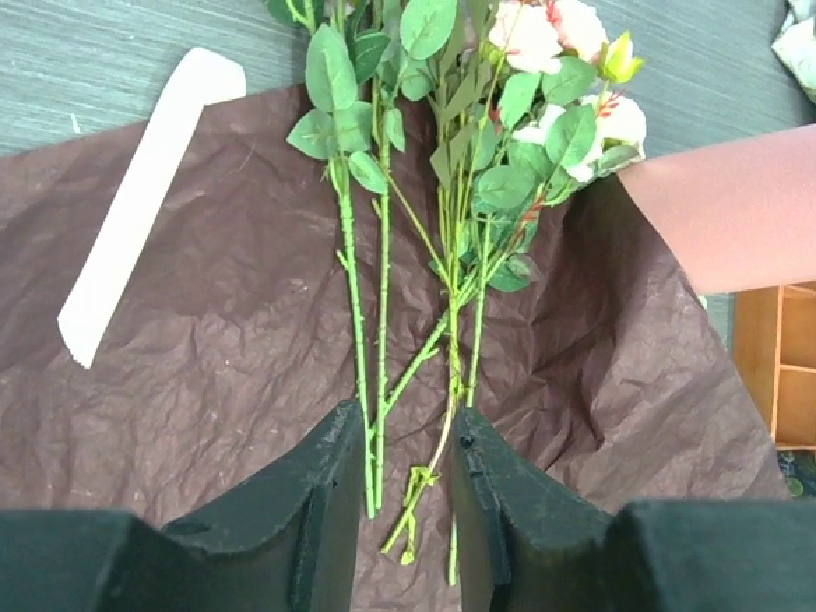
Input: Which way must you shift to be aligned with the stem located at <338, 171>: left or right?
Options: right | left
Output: left
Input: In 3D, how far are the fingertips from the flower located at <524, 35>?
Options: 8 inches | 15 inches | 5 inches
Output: 15 inches
